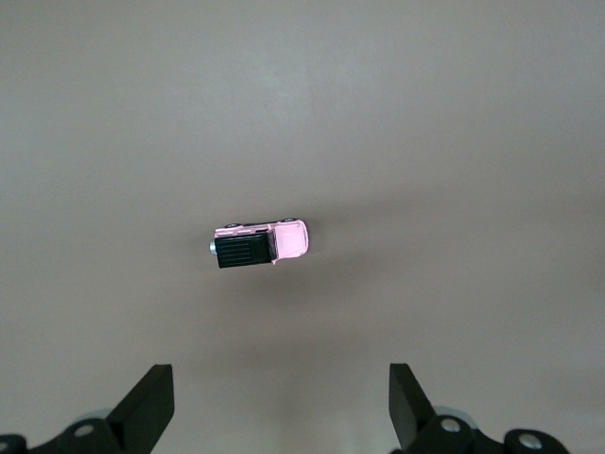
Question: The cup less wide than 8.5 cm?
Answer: The camera can't see the cup from here.

Question: At which pixel can you see the jeep, and how far away, in centimetres?
Answer: (x=260, y=244), 48.0 cm

